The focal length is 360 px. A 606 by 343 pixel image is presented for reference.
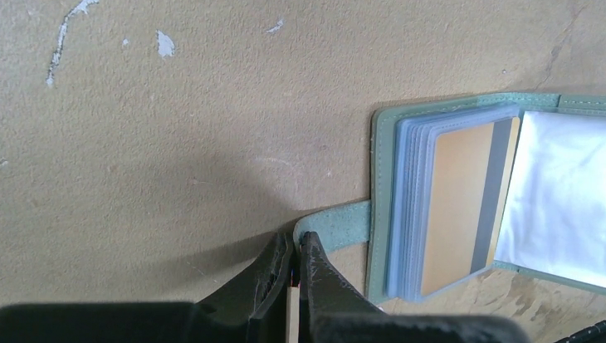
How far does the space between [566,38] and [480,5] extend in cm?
6.6

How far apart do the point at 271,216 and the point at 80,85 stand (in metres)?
0.079

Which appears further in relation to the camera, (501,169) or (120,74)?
(501,169)

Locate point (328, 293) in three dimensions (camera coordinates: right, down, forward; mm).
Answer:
(6, 28, 82)

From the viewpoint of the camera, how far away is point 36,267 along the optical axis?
11.9 centimetres

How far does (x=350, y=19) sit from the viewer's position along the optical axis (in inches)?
5.21

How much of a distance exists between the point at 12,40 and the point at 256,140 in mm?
74

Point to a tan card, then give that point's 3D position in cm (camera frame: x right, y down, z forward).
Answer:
[457, 206], at (7.4, 1.7, 16.7)

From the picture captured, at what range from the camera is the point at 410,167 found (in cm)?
15.2

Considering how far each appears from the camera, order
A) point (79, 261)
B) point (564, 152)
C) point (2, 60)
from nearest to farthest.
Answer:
point (2, 60) → point (79, 261) → point (564, 152)

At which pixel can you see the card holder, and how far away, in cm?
[381,185], 15.8 cm

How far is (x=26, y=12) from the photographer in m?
0.098

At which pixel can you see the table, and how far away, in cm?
(167, 102), 11.8 cm

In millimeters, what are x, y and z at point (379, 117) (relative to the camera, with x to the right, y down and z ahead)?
(32, -22, 147)

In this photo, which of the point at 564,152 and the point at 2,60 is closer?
the point at 2,60

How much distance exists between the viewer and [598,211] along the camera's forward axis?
0.166 m

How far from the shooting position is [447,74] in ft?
0.516

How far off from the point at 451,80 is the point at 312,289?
0.396 ft

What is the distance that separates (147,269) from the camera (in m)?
0.133

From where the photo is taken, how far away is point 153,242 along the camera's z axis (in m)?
0.131
